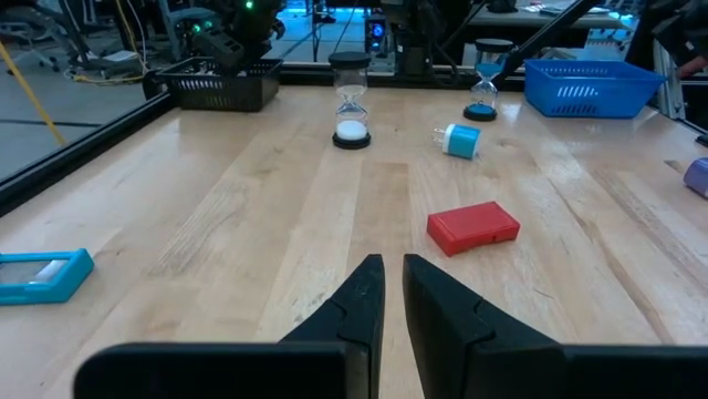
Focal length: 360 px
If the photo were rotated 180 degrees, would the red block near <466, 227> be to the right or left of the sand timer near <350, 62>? left
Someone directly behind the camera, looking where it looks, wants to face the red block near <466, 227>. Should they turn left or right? right
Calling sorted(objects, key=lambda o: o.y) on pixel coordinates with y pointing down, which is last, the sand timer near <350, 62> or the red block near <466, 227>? the red block
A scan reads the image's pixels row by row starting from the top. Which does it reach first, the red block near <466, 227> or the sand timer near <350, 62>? the sand timer
